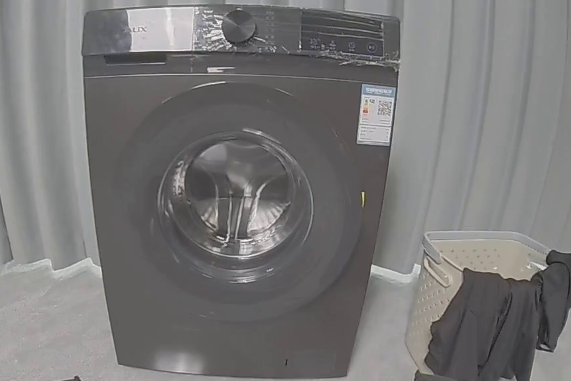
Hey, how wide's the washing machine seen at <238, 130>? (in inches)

22.7 inches

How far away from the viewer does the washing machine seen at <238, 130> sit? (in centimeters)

59.3 centimeters

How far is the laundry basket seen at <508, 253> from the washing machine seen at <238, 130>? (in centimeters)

90.0 centimeters

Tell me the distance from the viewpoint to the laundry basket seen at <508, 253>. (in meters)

0.874 meters

